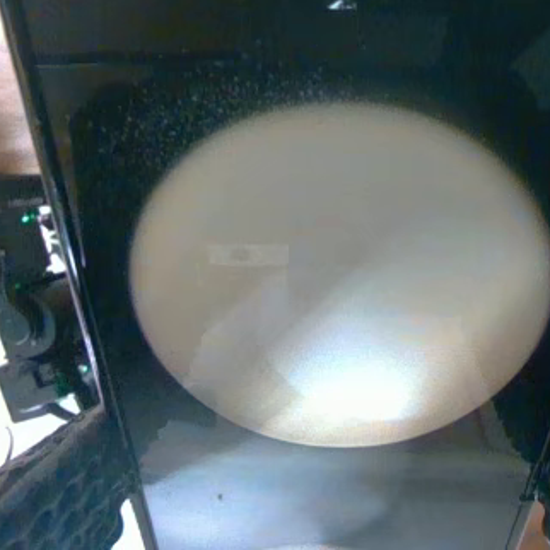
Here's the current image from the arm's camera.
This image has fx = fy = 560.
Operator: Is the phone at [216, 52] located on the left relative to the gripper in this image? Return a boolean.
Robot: True
